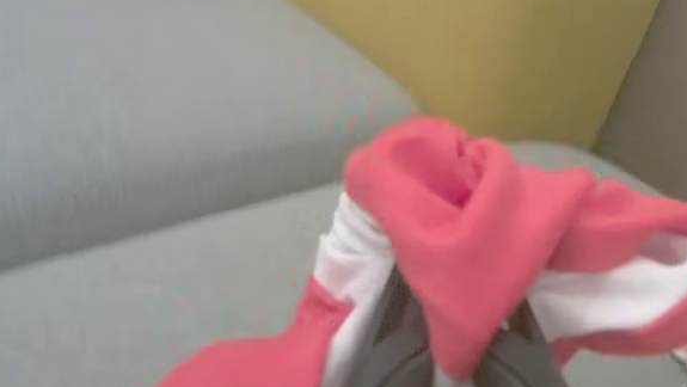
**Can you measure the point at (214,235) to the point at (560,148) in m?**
0.454

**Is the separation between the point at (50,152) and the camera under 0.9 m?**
Yep

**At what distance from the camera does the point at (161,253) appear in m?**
0.419

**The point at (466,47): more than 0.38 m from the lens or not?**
Yep

